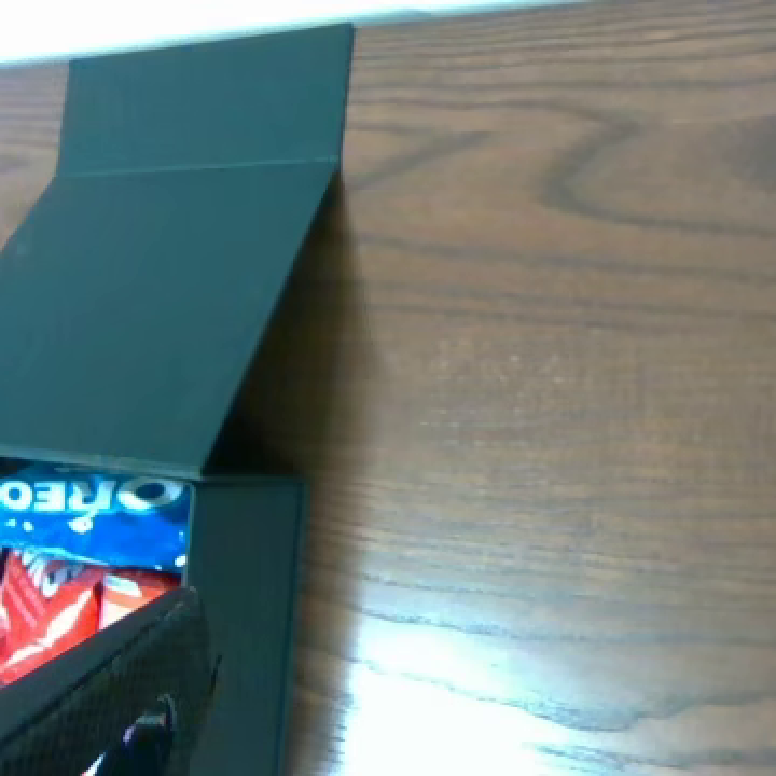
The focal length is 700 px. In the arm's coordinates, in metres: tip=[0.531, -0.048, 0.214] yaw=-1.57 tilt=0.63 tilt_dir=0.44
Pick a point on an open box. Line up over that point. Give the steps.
Open box: pixel (253, 626)
Where the gripper would land: (646, 528)
Error right in the image ≈ -0.175 m
Error up in the image ≈ -0.047 m
Image right, in the arm's axes = (cos(yaw), sin(yaw)) = (cos(-1.57), sin(-1.57)) = (0.001, -1.000)
Image up, in the arm's axes = (-sin(yaw), cos(yaw)) = (1.000, 0.001)
Move = error right × image right + error up × image up = -0.175 × (0.001, -1.000) + (-0.047) × (1.000, 0.001) = (-0.047, 0.175) m
Target = tip + move = (0.531, -0.048) + (-0.047, 0.175) = (0.484, 0.127) m
Length of the move = √((-0.047)² + 0.175²) = 0.181 m
Lined up to begin with (within 0.02 m)? 0.181 ≥ 0.02, so no
